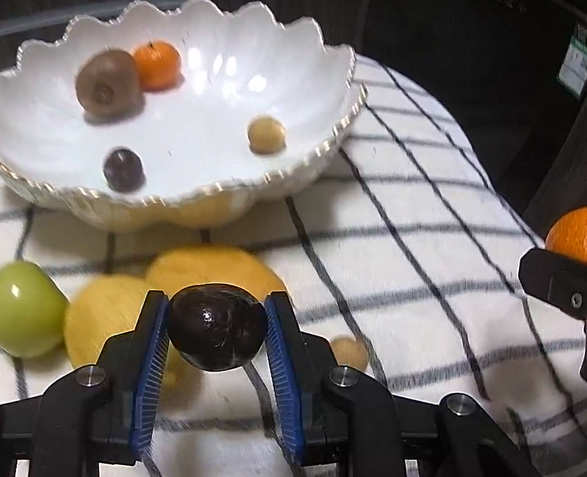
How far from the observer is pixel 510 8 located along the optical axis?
0.444m

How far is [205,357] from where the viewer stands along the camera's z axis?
0.106m

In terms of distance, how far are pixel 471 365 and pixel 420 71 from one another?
66.5 cm

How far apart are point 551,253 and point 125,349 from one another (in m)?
0.148

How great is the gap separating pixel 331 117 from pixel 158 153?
128 millimetres

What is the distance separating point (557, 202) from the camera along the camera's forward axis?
18.26 inches

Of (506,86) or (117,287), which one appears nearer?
(117,287)

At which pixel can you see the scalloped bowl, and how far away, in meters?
[27,74], 0.254 meters

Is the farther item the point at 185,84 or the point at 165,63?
the point at 185,84

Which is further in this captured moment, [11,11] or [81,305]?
[11,11]

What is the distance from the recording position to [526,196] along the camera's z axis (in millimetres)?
524

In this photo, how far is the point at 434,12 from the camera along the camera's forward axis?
0.613m

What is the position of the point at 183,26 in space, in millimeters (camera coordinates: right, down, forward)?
(-103, -213, 344)

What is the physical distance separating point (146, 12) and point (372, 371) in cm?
36.9

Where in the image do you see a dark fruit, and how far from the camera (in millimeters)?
(217, 329), 104 millimeters

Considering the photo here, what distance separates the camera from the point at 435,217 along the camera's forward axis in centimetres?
27.7

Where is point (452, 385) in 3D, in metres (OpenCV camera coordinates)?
(0.090, 0.080, 0.195)

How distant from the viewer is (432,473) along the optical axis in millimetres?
66

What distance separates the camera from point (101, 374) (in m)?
0.071
